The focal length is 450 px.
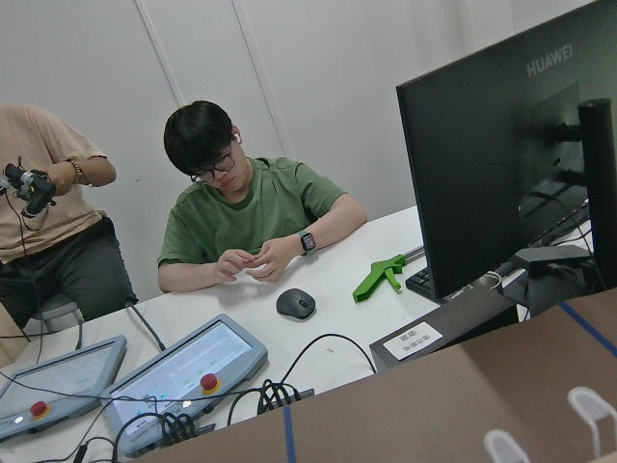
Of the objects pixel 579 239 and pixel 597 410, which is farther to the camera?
pixel 579 239

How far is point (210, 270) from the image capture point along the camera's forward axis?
1.18 meters

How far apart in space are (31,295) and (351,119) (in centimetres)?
167.7

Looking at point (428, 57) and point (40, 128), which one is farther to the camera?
point (428, 57)

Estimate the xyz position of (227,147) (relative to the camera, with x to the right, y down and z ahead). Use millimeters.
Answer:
(-220, -221, 1186)

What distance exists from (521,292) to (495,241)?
18.6cm

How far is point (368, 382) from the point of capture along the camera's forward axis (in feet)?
1.94

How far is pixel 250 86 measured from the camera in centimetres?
225.0

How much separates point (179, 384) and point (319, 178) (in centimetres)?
73.2

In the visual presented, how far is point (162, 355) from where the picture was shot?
93.1 centimetres

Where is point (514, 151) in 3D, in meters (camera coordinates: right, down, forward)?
(0.288, -0.110, 0.628)

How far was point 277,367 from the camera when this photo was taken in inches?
33.06

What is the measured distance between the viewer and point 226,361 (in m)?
0.85

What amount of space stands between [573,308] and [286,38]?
6.472 feet

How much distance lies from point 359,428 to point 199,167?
838 mm

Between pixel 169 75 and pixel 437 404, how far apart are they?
2074 millimetres

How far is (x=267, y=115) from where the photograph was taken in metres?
2.32

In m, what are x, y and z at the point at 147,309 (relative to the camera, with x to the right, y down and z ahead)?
(-0.443, 0.216, 1.220)

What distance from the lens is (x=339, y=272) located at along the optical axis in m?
1.07

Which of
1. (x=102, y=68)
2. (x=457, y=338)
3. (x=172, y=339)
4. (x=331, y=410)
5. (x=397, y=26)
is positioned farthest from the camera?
(x=397, y=26)

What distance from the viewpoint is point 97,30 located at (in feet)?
6.74

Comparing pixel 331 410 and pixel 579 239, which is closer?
pixel 331 410

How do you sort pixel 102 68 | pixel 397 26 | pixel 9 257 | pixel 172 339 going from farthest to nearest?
pixel 397 26 → pixel 102 68 → pixel 9 257 → pixel 172 339
